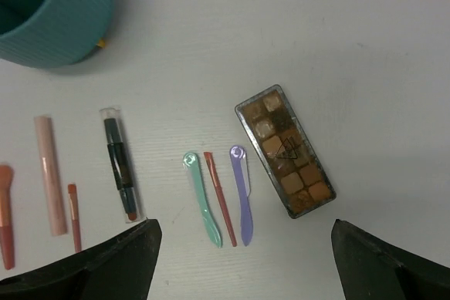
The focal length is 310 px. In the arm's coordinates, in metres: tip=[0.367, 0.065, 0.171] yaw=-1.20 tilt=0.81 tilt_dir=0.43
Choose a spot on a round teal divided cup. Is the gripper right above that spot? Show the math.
Round teal divided cup: at (45, 34)
Where the gripper would land: (256, 195)
Offset right in the image ≈ -0.170 m
Offset up in the image ≈ 0.140 m
Image right, in the arm's axes = (cos(yaw), sin(yaw)) = (cos(-1.20), sin(-1.20)) = (0.362, -0.932)
Image up, in the arm's axes = (-sin(yaw), cos(yaw)) = (0.932, 0.362)
Move = offset right * image right + offset up * image up = -0.170 * (0.362, -0.932) + 0.140 * (0.932, 0.362) = (0.069, 0.209) m
New position = tip + move = (0.367, 0.065) + (0.069, 0.209) = (0.436, 0.274) m
Length of the move = sqrt(0.069^2 + 0.209^2) = 0.220 m
Lined up (within 0.02 m)? 0.220 >= 0.02, so no
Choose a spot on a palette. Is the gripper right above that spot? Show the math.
Palette: at (268, 119)
Where the gripper would land: (256, 195)
Offset right in the image ≈ 0.012 m
Offset up in the image ≈ 0.079 m
Image right, in the arm's axes = (cos(yaw), sin(yaw)) = (cos(-1.20), sin(-1.20)) = (0.362, -0.932)
Image up, in the arm's axes = (-sin(yaw), cos(yaw)) = (0.932, 0.362)
Move = offset right * image right + offset up * image up = 0.012 * (0.362, -0.932) + 0.079 * (0.932, 0.362) = (0.078, 0.017) m
New position = tip + move = (0.367, 0.065) + (0.078, 0.017) = (0.445, 0.082) m
Length of the move = sqrt(0.078^2 + 0.017^2) = 0.080 m
Lined up (within 0.02 m)? 0.080 >= 0.02, so no
